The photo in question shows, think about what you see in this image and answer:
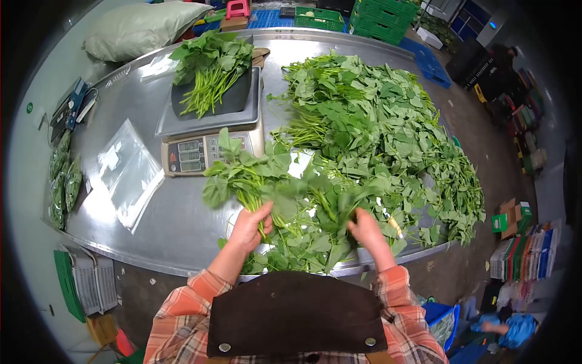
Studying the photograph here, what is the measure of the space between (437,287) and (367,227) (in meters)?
1.546

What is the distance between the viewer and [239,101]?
0.477 metres

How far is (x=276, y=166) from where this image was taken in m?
0.528

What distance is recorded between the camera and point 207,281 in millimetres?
282

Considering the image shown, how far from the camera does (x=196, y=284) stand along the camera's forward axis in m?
0.271

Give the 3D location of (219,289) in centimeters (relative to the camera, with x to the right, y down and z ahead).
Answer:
(-13.9, 19.9, 28.5)

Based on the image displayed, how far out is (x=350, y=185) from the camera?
54.6cm

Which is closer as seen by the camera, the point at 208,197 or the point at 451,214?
the point at 208,197

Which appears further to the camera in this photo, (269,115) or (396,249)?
(269,115)

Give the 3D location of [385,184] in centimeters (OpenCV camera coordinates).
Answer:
(26.6, 0.6, 50.3)

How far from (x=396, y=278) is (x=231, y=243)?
34.2 centimetres

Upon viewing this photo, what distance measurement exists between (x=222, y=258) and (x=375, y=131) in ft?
1.678

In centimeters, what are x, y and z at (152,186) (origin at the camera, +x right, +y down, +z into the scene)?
(-47.2, 1.5, 48.8)

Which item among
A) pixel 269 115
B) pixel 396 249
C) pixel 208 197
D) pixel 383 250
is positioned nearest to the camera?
pixel 383 250

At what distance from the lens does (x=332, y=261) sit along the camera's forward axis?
0.449m

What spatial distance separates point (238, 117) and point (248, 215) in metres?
0.280

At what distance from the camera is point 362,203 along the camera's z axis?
0.517 meters

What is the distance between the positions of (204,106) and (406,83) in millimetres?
692

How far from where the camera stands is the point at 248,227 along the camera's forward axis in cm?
34.1

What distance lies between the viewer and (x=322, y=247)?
46.1cm

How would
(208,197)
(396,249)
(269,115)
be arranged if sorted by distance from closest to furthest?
(208,197), (396,249), (269,115)

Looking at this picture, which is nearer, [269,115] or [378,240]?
[378,240]

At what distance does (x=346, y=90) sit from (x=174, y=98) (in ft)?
1.680
